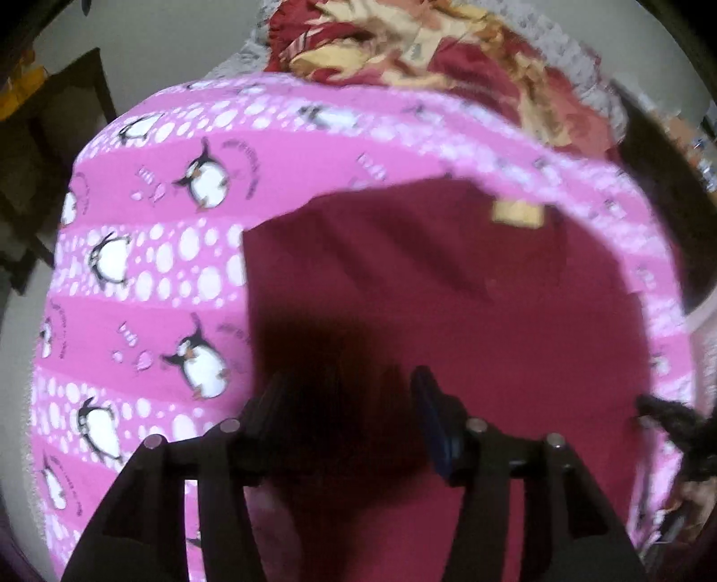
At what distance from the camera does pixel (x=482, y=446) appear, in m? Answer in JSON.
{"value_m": 0.067}
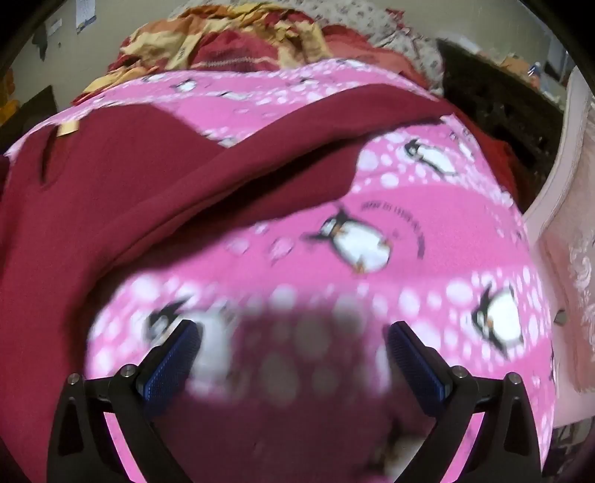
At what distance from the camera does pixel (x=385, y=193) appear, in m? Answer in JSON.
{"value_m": 0.146}
